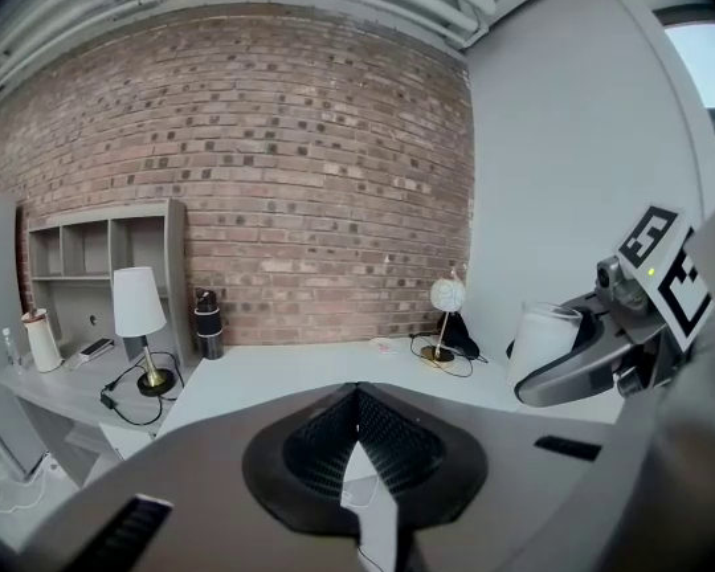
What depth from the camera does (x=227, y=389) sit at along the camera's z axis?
0.492 m

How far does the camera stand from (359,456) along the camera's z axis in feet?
1.147

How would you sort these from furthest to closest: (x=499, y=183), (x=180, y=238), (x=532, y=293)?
(x=499, y=183), (x=532, y=293), (x=180, y=238)

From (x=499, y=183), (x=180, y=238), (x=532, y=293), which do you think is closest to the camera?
(x=180, y=238)

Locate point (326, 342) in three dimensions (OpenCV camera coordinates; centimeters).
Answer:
(-14.1, 25.5, 87.6)

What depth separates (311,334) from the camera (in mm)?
848

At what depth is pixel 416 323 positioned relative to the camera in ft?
3.344

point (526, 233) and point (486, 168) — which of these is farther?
point (486, 168)

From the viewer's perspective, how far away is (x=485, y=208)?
93.2cm

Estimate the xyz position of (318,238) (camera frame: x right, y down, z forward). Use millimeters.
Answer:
(-156, -189, 782)

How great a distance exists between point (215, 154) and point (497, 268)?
1.334 metres

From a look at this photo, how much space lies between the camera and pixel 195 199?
59.9cm

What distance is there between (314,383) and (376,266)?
1.779 ft

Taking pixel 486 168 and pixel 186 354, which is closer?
pixel 186 354

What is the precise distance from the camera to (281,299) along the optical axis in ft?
2.556

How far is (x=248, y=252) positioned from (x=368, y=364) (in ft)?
2.075

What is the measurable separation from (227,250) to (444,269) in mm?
1015

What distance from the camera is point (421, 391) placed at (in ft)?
1.931

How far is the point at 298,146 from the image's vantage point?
68.1cm

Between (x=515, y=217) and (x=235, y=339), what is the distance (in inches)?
53.57

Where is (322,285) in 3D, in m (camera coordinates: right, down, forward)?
(-0.146, -0.003, 0.822)

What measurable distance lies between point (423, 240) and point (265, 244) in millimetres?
710

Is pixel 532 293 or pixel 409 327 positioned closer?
pixel 532 293
